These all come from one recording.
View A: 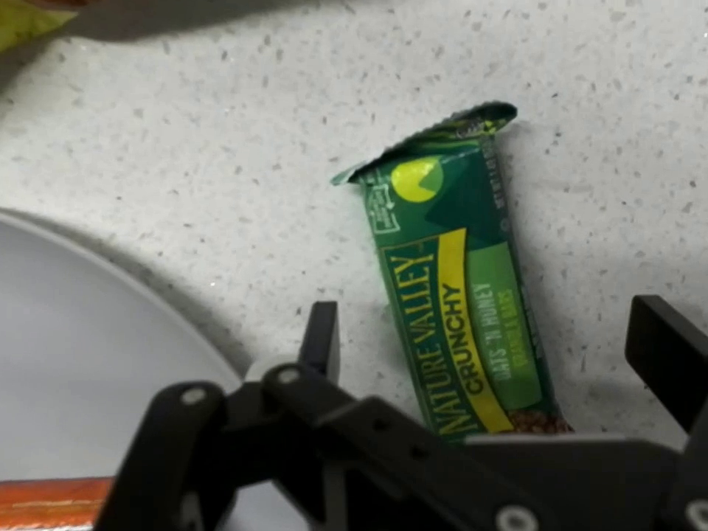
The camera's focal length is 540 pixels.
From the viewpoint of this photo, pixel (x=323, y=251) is 17.9 cm away.
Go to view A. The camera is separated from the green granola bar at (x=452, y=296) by 15.7 cm.
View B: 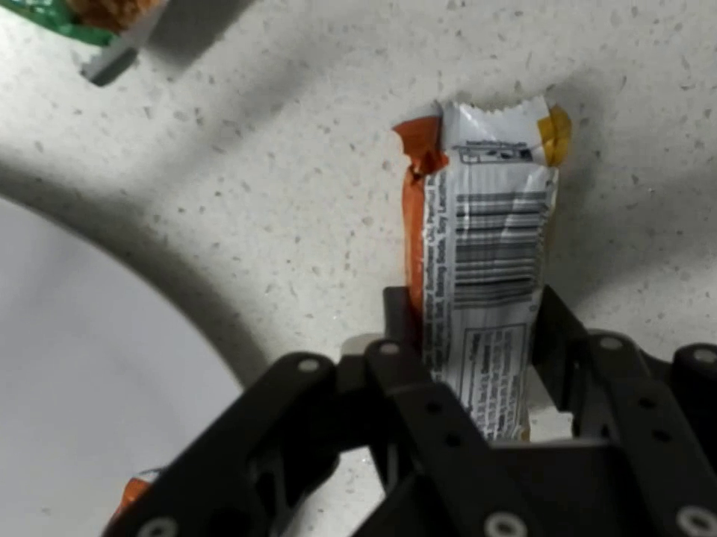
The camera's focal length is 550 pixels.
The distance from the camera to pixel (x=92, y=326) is 18.3 cm.
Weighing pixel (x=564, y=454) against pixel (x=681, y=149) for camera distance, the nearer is pixel (x=564, y=454).
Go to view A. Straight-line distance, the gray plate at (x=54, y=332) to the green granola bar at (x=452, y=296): 13.7 cm.
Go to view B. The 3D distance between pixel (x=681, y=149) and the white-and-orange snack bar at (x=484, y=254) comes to 8.7 cm.
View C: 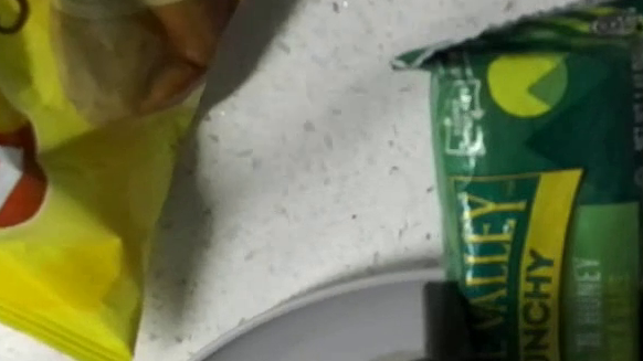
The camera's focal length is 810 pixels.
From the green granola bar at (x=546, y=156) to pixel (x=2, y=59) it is 11.8 cm.
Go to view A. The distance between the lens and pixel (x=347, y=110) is 16.7 cm.
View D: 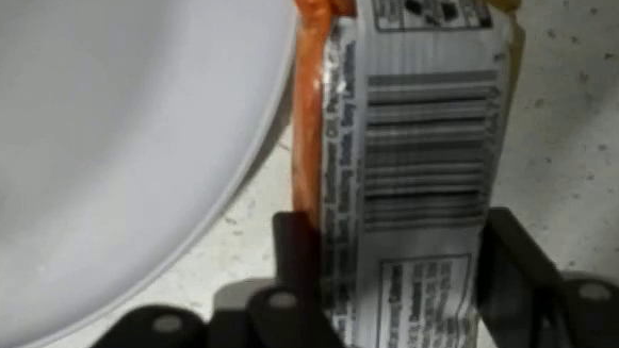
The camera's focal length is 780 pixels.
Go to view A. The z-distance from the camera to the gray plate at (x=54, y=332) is 19.1 cm.
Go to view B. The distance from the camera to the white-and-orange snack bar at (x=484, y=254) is 14.4 cm.
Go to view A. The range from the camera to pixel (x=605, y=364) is 18.2 cm.
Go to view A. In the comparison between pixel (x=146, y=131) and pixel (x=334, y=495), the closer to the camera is pixel (x=334, y=495).
